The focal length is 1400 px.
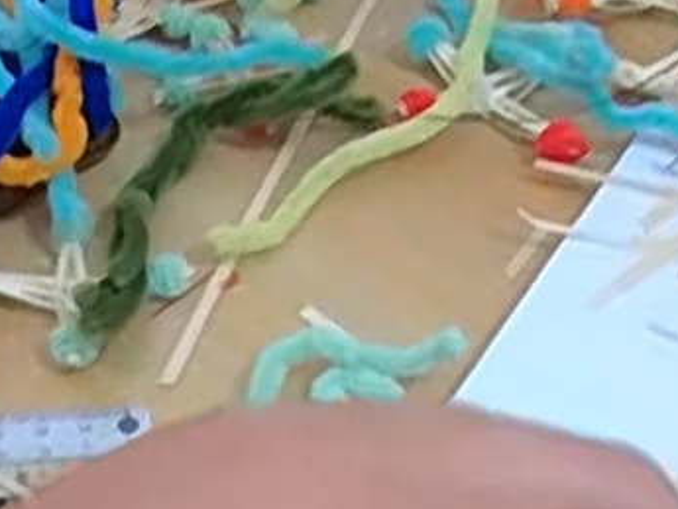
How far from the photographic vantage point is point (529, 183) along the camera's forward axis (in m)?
0.392

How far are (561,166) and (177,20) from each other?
125 millimetres

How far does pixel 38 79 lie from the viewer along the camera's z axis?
0.369 metres

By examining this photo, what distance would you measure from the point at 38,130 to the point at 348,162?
0.278ft

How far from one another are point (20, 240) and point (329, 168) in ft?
0.282

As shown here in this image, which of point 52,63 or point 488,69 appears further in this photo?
point 488,69

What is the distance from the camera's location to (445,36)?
1.391 feet

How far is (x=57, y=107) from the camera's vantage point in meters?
0.361

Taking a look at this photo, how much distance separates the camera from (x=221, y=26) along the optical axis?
1.382 ft

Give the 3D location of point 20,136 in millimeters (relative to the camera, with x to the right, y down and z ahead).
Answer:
(-81, -30, 350)

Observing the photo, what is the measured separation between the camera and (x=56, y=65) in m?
0.370

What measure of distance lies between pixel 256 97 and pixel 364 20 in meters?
0.073

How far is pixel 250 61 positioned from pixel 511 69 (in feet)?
0.260

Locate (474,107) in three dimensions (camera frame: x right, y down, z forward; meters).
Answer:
(0.039, -0.043, 0.406)

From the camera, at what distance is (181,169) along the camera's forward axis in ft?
1.263

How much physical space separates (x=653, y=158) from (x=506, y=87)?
0.165ft

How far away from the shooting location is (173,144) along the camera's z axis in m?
0.385

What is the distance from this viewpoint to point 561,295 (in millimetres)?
350

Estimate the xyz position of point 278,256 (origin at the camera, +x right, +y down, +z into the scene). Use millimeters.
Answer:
(-16, 1, 366)
